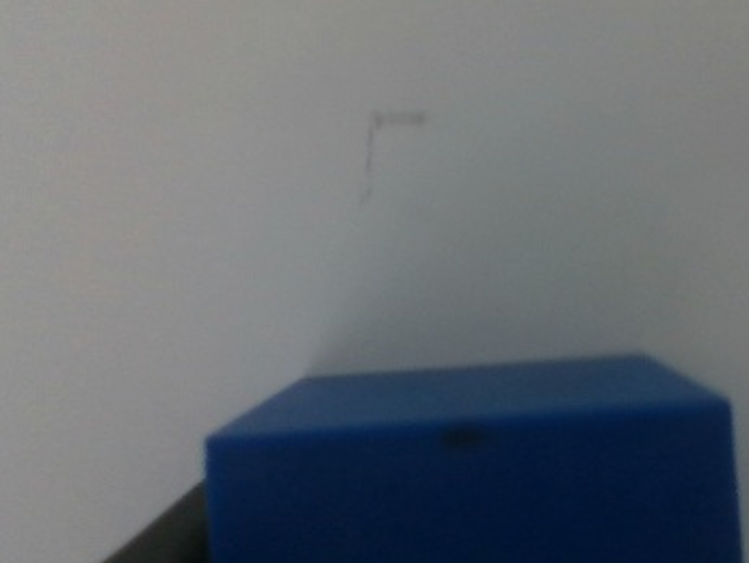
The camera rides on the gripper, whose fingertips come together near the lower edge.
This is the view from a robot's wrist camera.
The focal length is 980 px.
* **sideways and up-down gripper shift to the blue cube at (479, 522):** 0.8 centimetres to the left / 1.5 centimetres up
